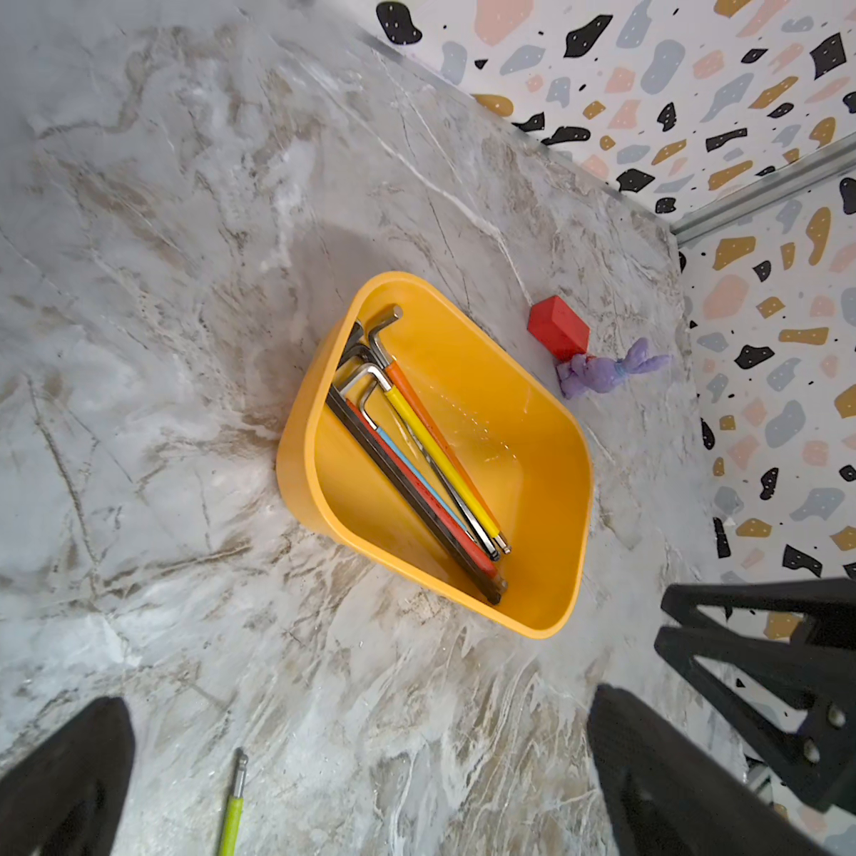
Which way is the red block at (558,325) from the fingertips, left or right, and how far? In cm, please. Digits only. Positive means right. +18.2
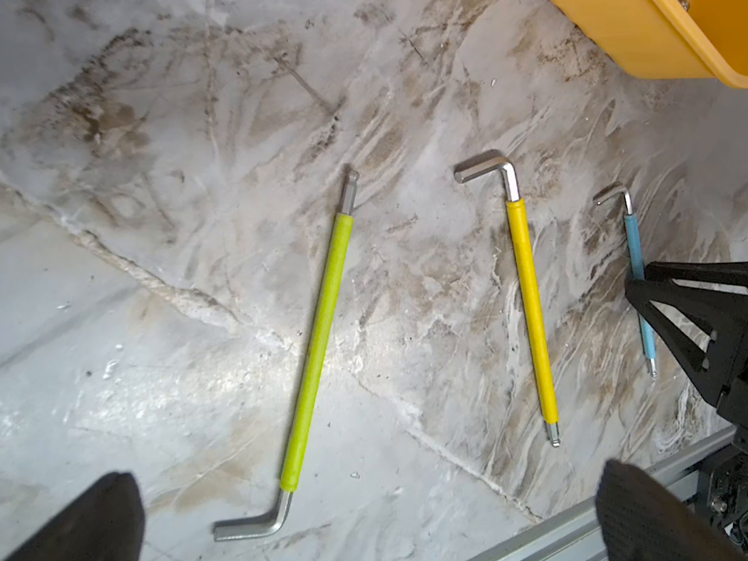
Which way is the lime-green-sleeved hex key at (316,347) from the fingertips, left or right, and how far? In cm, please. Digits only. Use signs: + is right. -2.5
